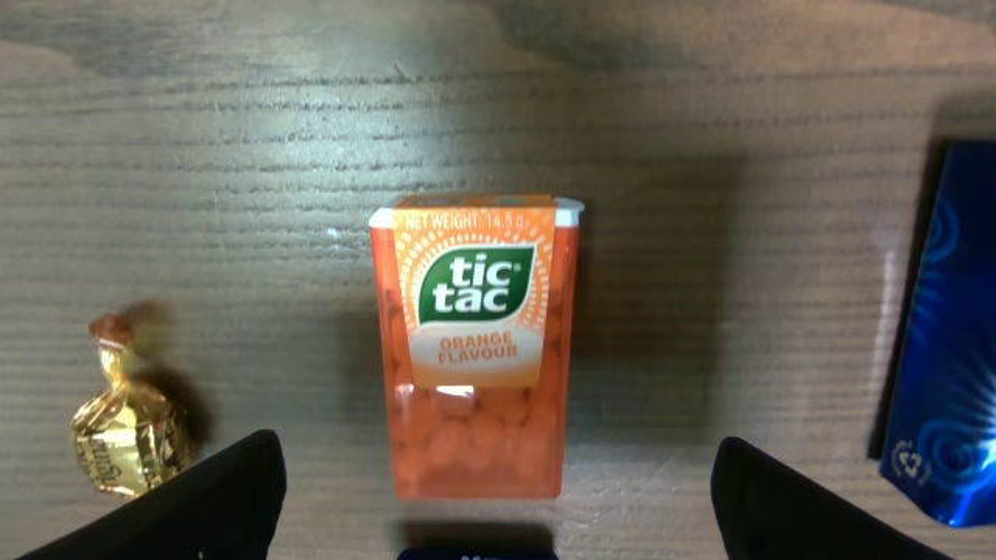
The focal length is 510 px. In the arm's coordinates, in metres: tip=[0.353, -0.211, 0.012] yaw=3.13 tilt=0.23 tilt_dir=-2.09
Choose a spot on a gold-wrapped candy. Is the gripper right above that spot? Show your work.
Gold-wrapped candy: pixel (126, 423)
Going straight down, the gripper lands at: (486, 443)
Offset right in the image ≈ -0.073 m
Offset up in the image ≈ 0.005 m
Image right, in the arm's axes = (cos(yaw), sin(yaw)) = (cos(3.13), sin(3.13)) = (-1.000, 0.012)
Image up, in the arm's axes = (-sin(yaw), cos(yaw)) = (-0.012, -1.000)
Move = offset right * image right + offset up * image up = -0.073 * (-1.000, 0.012) + 0.005 * (-0.012, -1.000) = (0.073, -0.006) m
Target = tip + move = (0.353, -0.211) + (0.073, -0.006) = (0.426, -0.217) m
Length of the move = sqrt(0.073^2 + (-0.006)^2) = 0.073 m
Lined up (within 0.02 m)? 0.073 >= 0.02, so no
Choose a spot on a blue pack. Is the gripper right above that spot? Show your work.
Blue pack: pixel (942, 388)
Going straight down, the gripper lands at: (486, 443)
Offset right in the image ≈ 0.091 m
Offset up in the image ≈ 0.013 m
Image right, in the arm's axes = (cos(yaw), sin(yaw)) = (cos(3.13), sin(3.13)) = (-1.000, 0.012)
Image up, in the arm's axes = (-sin(yaw), cos(yaw)) = (-0.012, -1.000)
Move = offset right * image right + offset up * image up = 0.091 * (-1.000, 0.012) + 0.013 * (-0.012, -1.000) = (-0.091, -0.012) m
Target = tip + move = (0.353, -0.211) + (-0.091, -0.012) = (0.262, -0.223) m
Length of the move = sqrt((-0.091)^2 + (-0.012)^2) = 0.092 m
Lined up (within 0.02 m)? 0.092 >= 0.02, so no
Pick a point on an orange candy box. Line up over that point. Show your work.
Orange candy box: pixel (473, 366)
Going straight down, the gripper lands at: (486, 443)
Offset right in the image ≈ -0.002 m
Offset up in the image ≈ 0.019 m
Image right, in the arm's axes = (cos(yaw), sin(yaw)) = (cos(3.13), sin(3.13)) = (-1.000, 0.012)
Image up, in the arm's axes = (-sin(yaw), cos(yaw)) = (-0.012, -1.000)
Move = offset right * image right + offset up * image up = -0.002 * (-1.000, 0.012) + 0.019 * (-0.012, -1.000) = (0.002, -0.019) m
Target = tip + move = (0.353, -0.211) + (0.002, -0.019) = (0.355, -0.230) m
Length of the move = sqrt(0.002^2 + (-0.019)^2) = 0.019 m
Already lined up (within 0.02 m)? 0.019 < 0.02, so yes
